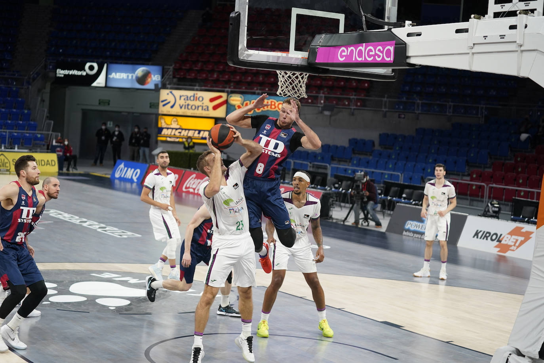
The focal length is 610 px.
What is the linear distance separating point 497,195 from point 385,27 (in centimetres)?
1412

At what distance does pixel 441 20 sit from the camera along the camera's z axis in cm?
2902

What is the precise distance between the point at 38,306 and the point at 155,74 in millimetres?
24205

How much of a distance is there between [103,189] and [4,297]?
1493 cm

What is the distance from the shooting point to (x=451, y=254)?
1507 centimetres

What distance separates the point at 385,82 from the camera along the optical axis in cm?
2988

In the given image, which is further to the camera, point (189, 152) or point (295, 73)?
point (189, 152)

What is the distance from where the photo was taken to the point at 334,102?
1107 inches

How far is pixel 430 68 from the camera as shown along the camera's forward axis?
96.2ft

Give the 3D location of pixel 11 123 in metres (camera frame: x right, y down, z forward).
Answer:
(-12.43, -2.75, 28.91)

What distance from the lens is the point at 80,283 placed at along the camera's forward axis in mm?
9297

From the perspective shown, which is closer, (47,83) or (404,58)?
(404,58)

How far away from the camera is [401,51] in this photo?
6.95m

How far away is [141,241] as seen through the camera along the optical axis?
523 inches

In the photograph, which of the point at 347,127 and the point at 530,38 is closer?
the point at 530,38

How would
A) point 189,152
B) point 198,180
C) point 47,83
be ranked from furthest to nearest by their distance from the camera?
point 47,83
point 189,152
point 198,180

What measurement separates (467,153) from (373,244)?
9.86m

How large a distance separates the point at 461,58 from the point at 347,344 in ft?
11.6

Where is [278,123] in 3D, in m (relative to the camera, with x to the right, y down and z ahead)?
(0.08, -0.69, 7.16)

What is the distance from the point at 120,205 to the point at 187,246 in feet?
39.7

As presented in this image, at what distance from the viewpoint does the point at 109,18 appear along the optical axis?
1419 inches

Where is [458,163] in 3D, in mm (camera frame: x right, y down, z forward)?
(7091, -671, 23078)

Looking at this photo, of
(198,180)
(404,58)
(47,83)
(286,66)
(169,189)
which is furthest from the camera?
(47,83)
